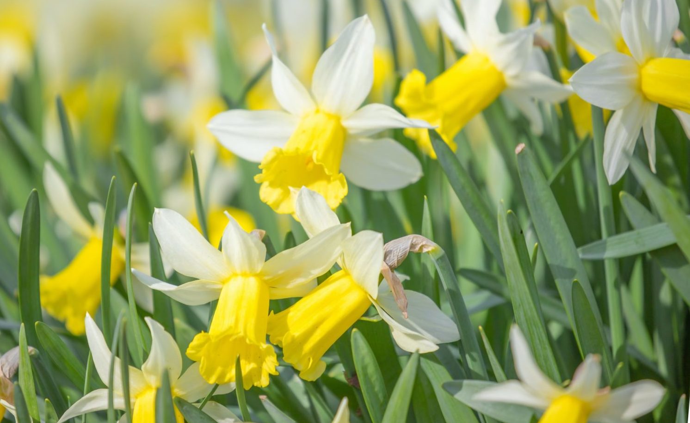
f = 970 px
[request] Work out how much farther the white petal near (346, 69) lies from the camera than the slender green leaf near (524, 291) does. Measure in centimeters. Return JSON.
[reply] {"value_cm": 5.6}
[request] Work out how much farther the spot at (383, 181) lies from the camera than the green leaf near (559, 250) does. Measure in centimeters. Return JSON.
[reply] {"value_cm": 4.9}
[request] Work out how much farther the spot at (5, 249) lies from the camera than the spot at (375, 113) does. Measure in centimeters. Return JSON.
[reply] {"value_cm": 7.4}
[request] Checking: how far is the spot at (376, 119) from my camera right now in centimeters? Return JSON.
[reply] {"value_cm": 34.7}
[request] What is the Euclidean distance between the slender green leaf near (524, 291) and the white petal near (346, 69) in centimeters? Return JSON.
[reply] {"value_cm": 10.8}
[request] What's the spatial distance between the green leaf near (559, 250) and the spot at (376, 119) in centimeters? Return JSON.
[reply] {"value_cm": 8.0}
